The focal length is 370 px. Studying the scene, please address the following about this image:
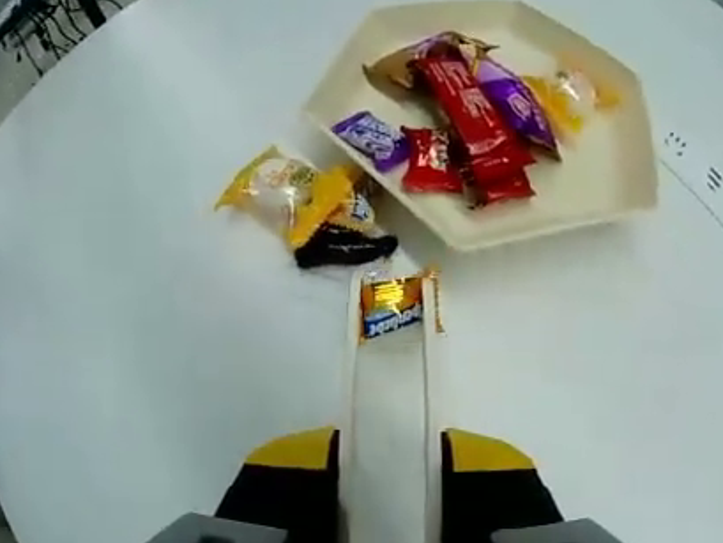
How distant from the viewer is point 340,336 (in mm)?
173

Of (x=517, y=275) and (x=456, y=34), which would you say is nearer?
(x=517, y=275)

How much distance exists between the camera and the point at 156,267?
19.8cm

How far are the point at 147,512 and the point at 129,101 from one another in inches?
12.67

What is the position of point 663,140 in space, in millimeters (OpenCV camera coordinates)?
(220, -96, 194)

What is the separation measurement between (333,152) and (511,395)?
0.16 meters

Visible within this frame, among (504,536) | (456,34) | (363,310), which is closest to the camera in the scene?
(504,536)

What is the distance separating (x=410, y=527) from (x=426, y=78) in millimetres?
230

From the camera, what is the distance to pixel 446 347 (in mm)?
166

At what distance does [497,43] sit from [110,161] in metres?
0.31

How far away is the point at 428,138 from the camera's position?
0.19 meters

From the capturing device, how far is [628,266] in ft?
0.55

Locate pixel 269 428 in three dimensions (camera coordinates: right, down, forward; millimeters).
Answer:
(-44, 74, 161)

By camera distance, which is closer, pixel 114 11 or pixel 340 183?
pixel 340 183

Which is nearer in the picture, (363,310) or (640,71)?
(363,310)

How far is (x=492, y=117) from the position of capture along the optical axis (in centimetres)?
16.9

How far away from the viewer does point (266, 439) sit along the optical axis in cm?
15.9

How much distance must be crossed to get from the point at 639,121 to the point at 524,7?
4.86 inches

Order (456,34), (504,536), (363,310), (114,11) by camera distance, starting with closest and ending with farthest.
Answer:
(504,536)
(363,310)
(456,34)
(114,11)

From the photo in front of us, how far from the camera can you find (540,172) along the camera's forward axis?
185 millimetres

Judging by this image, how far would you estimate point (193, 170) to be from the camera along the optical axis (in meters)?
0.22

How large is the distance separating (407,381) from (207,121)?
8.61 inches

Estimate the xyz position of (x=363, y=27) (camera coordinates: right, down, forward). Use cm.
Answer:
(-0.1, -16.6, 21.5)
